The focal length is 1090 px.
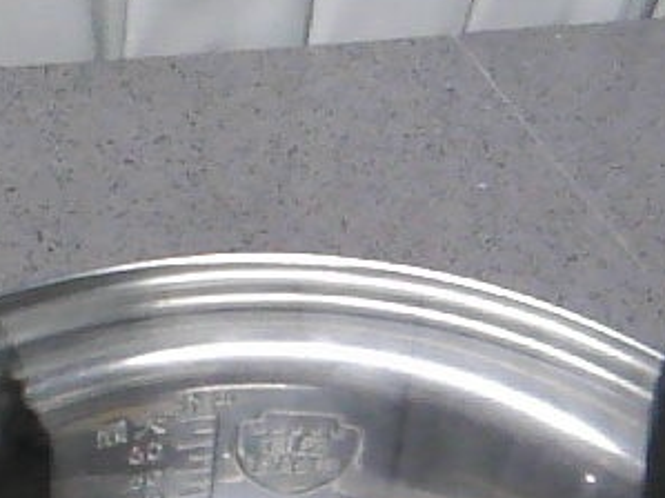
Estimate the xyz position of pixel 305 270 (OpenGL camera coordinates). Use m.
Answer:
(-0.006, -0.004, -0.232)

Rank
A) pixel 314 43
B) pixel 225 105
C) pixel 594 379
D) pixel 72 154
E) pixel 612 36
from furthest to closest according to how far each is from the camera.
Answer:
pixel 612 36, pixel 314 43, pixel 225 105, pixel 72 154, pixel 594 379

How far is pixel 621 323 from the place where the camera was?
43.6cm

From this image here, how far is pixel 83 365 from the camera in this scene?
21.7 centimetres

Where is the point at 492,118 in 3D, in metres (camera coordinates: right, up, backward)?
(0.080, 0.065, -0.537)

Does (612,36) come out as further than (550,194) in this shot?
Yes

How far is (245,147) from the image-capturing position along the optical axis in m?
0.491

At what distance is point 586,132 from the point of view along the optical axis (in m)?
0.538

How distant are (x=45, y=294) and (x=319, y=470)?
70 mm

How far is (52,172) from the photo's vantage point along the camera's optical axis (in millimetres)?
459

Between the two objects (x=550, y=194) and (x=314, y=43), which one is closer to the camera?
(x=550, y=194)

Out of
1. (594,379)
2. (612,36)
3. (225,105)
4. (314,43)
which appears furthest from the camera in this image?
(612,36)

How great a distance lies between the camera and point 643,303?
44.6 cm

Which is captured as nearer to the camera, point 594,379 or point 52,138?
point 594,379

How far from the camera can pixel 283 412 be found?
0.766 feet

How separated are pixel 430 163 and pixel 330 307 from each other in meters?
0.281

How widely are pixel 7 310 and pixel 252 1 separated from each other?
1.165ft

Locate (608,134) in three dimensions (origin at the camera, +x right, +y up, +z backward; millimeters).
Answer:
(138, 57, -539)

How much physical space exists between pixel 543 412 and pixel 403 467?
3.4 cm

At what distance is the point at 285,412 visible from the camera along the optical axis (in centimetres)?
23.3

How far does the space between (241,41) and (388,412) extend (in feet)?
1.172

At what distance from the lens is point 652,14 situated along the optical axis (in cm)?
64.5

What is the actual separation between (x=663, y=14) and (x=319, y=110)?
9.92 inches
